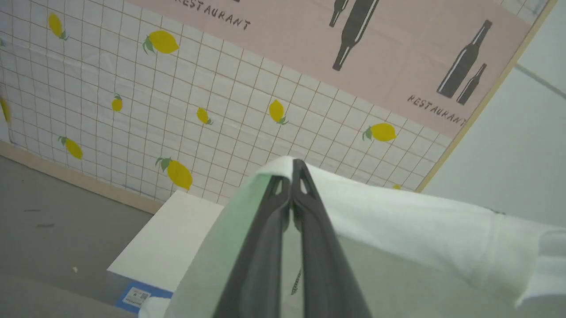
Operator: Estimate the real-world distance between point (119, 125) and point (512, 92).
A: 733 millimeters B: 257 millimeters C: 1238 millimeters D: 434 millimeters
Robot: C
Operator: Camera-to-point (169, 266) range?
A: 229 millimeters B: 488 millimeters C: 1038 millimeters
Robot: B
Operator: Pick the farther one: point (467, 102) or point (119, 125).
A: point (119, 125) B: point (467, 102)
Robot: A
